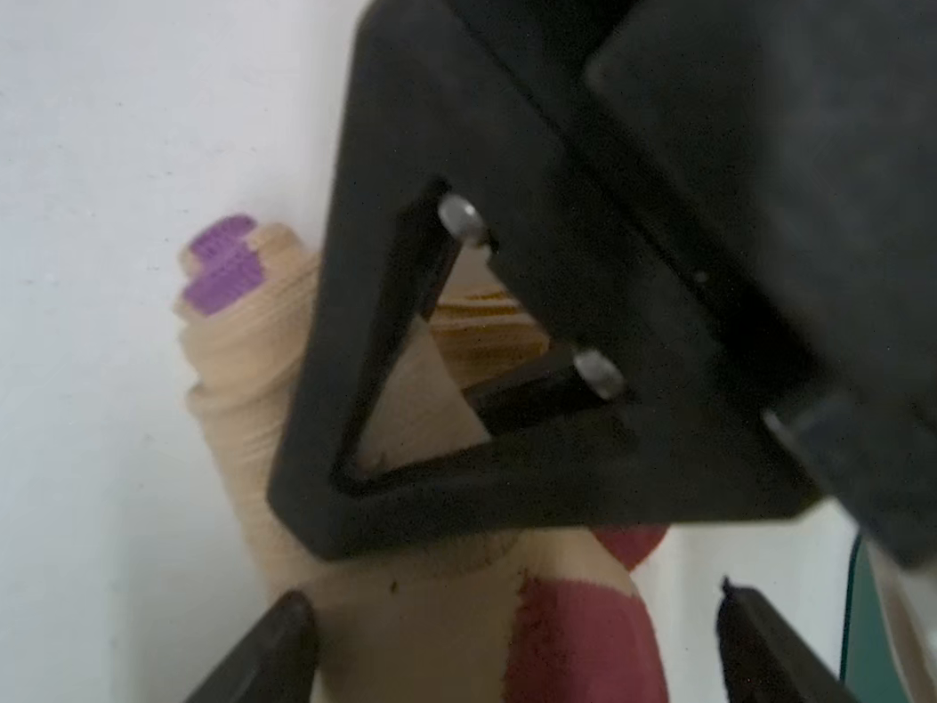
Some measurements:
1. vertical gripper-frame offset to the beige sock seen at (412, 689)? Use a full sentence.
Relative to where the jaws point in the wrist view, the beige sock seen at (412, 689) is 8 millimeters down.
2. Is the beige sock seen at (412, 689) on the left or right of the gripper as seen in the photo? Use a full sentence.
To grasp the beige sock seen at (412, 689), the jaws have to slide left.
